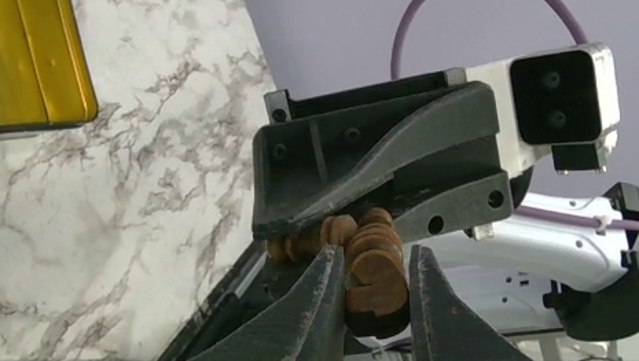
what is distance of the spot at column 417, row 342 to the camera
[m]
0.088
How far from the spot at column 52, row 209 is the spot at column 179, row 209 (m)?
0.145
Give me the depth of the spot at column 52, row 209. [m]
0.481
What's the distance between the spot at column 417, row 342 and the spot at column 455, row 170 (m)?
0.165
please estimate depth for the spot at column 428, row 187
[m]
0.238
